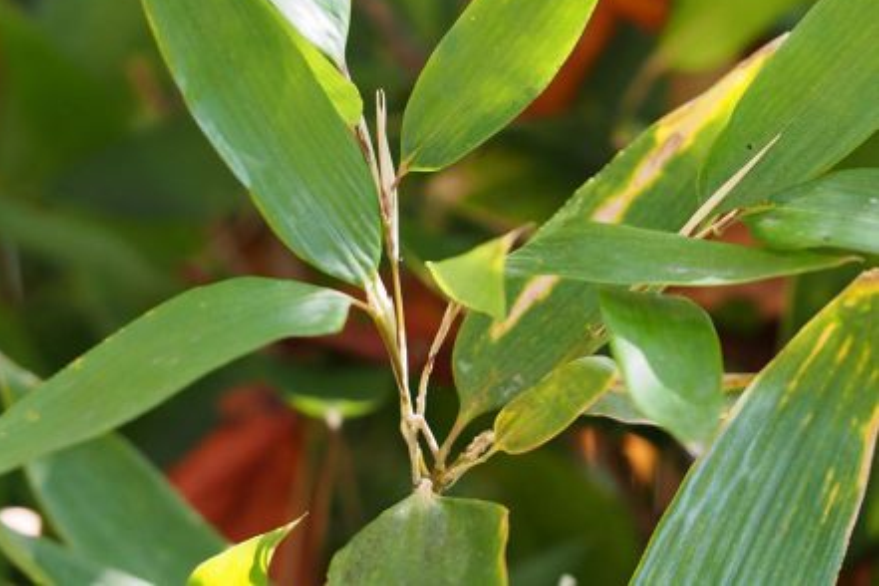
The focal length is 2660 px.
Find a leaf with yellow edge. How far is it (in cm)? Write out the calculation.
Location: (604, 198)
Edges: (461, 421), (776, 42)
Size in pixels = sqrt((776 - 461)^2 + (421 - 42)^2) = 493 px
Actual size: about 9.1 cm
Depth = focal length * actual size / size in pixels = 2660 * 9.1 / 493 = 49.1 cm
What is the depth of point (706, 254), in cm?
44.4
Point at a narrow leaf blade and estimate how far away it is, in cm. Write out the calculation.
Location: (652, 260)
Edges: (517, 252), (840, 264)
Size in pixels = sqrt((840 - 517)^2 + (264 - 252)^2) = 323 px
Actual size: about 5.4 cm
Depth = focal length * actual size / size in pixels = 2660 * 5.4 / 323 = 44.5 cm
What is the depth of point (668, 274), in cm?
44.0
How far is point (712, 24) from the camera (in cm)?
72.5
